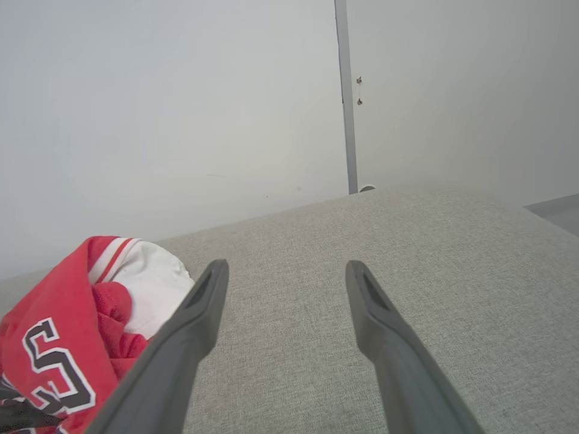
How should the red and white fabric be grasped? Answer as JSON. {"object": "red and white fabric", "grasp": "pinch a raised fold", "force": "gentle but firm", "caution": "lift slowly so it doesn't slip or snag"}
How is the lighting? The lighting is soft and fairly even, with no harsh shadows.
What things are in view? A crumpled red and white fabric item, a grey fabric-covered surface, pale panels behind it and two dark gripper fingers are in view.
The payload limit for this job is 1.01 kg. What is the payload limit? The payload limit is 1.01 kg.
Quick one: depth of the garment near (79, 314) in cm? Around 18.1 centimeters.
